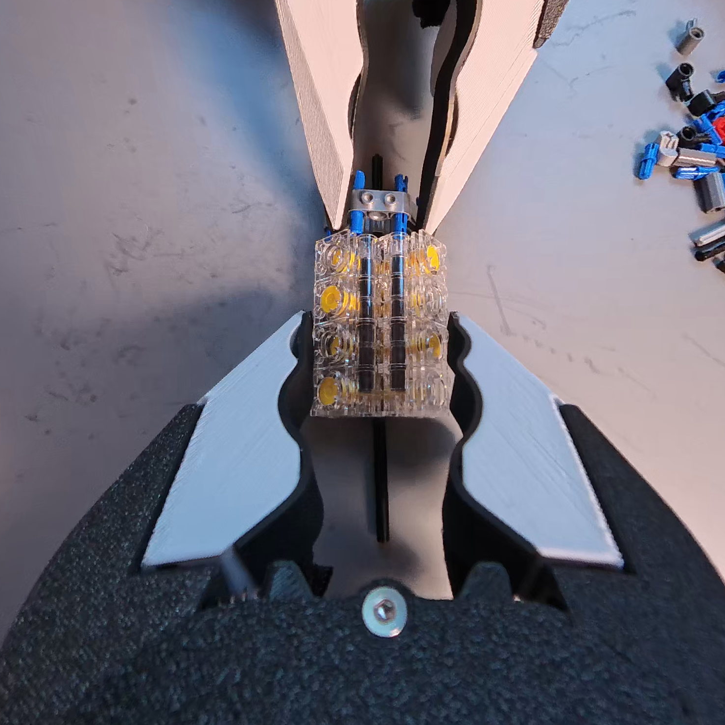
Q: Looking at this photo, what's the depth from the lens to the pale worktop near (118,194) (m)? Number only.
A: 0.170
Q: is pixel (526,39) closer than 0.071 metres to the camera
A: No
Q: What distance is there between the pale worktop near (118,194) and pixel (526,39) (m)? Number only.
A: 0.162
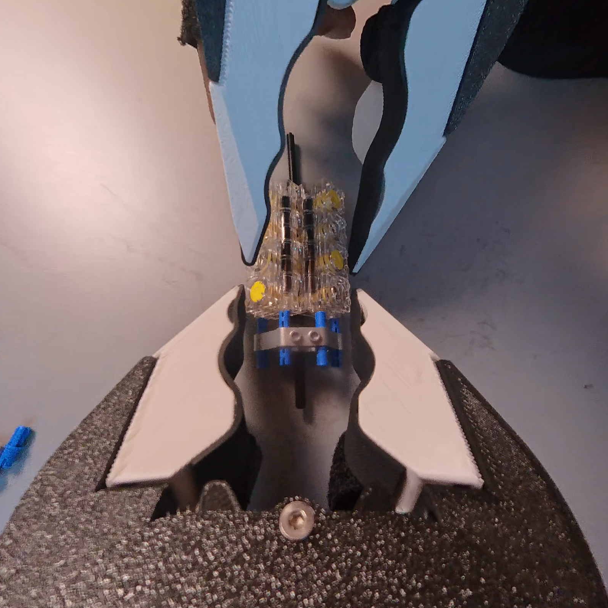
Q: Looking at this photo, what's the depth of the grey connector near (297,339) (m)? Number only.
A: 0.129
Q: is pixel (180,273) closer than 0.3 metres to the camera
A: Yes
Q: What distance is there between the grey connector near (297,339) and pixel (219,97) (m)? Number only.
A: 0.087
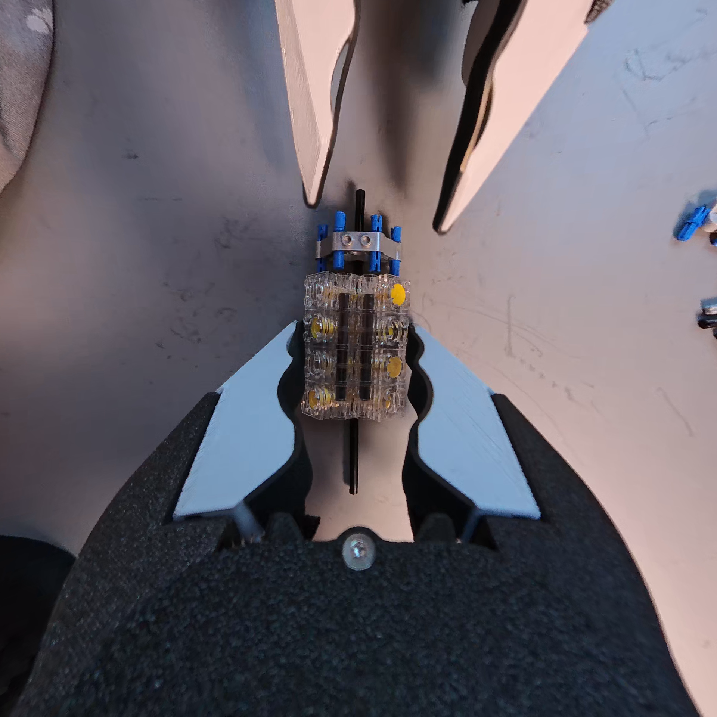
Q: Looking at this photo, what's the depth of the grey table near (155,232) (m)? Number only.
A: 0.160
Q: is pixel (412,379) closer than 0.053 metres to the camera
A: No
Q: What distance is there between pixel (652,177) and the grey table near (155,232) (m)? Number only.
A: 0.252
